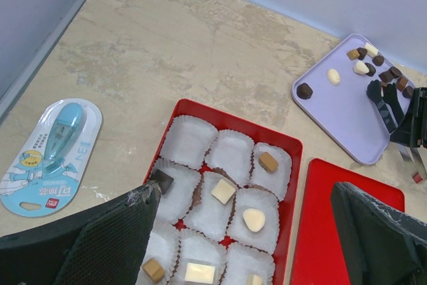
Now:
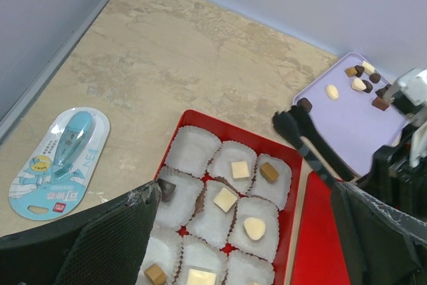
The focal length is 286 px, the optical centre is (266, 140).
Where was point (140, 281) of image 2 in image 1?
[139, 278]
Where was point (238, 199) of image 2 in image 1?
[237, 190]
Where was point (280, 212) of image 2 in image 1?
[280, 203]
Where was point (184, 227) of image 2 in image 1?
[181, 220]
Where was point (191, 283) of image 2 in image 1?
[190, 277]
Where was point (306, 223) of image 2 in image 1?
[307, 213]
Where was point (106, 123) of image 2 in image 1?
[98, 115]
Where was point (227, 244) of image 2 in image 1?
[226, 237]
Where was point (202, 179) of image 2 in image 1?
[199, 171]
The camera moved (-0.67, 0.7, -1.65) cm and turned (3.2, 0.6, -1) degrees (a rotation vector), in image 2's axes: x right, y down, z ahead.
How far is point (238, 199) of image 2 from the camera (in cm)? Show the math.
Same point in image 1: (237, 190)
Lens distortion: small
Without the rotation = (237, 190) rotated by (-3.2, -0.6, 1) degrees = (233, 206)
Disparity in y = 206 - 199 = 7 px, too small to triangulate
Depth by eye ≈ 43.3 cm
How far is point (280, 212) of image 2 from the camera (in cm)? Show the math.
Same point in image 1: (280, 203)
Lens distortion: small
Without the rotation = (280, 203) rotated by (-3.2, -0.6, 1) degrees = (276, 220)
Disparity in y = 220 - 212 = 8 px, too small to triangulate
Depth by eye ≈ 44.7 cm
